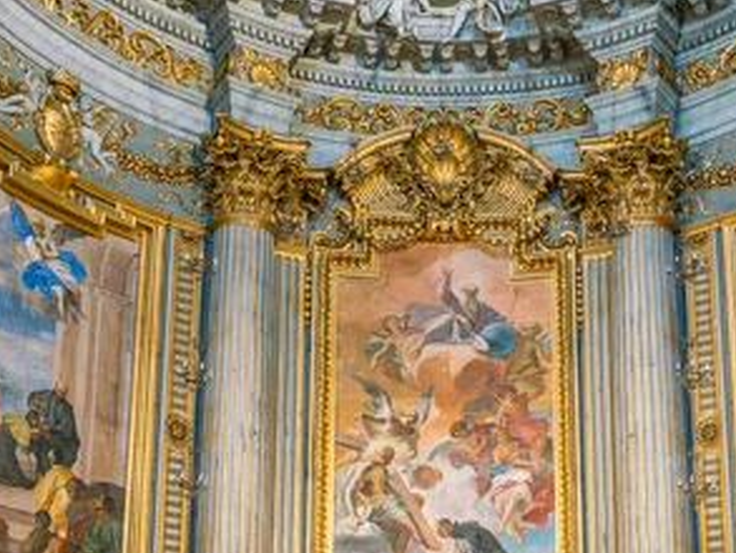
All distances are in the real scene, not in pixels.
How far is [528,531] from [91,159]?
6032mm

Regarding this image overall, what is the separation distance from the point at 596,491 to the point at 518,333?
2049mm

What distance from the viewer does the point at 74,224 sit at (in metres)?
16.3

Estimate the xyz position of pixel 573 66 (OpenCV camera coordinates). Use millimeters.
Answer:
(2411, -2454, 18553)

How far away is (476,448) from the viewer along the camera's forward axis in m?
17.2

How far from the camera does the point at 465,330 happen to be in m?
17.8

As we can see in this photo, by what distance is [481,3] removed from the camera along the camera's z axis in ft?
61.2

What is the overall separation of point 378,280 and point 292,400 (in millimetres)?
1790

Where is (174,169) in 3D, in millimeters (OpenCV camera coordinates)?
(-2106, -1163, 17493)

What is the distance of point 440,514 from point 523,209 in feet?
11.8

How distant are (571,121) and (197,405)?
543 centimetres

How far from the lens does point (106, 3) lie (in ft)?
56.7

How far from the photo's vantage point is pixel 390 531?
1686cm

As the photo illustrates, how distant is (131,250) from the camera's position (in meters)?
16.9

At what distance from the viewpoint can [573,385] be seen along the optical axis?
1720 cm

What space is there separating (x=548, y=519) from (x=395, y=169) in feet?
14.3

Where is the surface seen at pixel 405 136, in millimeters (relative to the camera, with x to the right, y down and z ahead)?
(434, -1593, 18209)

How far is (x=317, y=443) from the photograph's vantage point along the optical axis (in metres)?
17.1
